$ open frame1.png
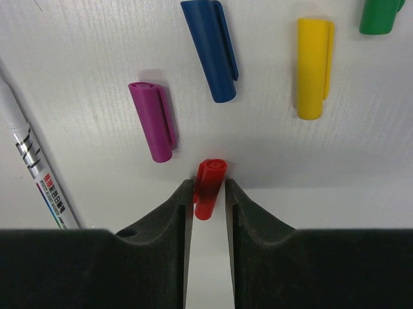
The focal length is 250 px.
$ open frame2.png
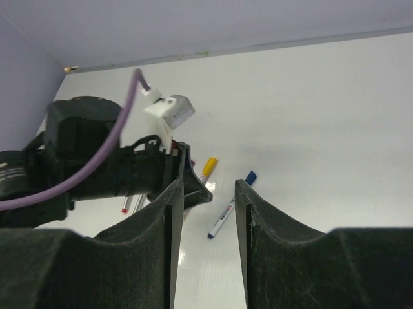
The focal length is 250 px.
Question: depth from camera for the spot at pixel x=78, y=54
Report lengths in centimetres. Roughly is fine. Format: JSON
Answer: {"answer_cm": 77}

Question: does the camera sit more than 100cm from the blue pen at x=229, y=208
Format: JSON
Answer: {"answer": false}

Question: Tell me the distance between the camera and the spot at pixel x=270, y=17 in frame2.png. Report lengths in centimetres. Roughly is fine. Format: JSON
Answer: {"answer_cm": 55}

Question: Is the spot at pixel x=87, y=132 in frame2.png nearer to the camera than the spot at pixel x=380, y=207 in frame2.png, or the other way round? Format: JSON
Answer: {"answer": "spot at pixel x=87, y=132 in frame2.png"}

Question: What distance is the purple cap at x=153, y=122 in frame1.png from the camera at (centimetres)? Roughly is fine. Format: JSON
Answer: {"answer_cm": 12}

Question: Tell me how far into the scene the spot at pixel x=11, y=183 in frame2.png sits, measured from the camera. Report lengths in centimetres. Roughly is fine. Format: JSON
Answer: {"answer_cm": 23}

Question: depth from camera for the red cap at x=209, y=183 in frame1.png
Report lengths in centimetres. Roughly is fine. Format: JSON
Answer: {"answer_cm": 14}

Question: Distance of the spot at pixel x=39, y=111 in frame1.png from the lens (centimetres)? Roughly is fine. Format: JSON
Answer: {"answer_cm": 13}

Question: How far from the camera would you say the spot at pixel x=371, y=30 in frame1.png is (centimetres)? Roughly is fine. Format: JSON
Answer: {"answer_cm": 9}

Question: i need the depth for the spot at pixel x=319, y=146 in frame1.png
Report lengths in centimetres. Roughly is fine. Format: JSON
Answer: {"answer_cm": 13}

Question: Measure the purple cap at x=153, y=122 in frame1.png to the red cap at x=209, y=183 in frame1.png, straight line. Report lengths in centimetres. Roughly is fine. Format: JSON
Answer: {"answer_cm": 5}

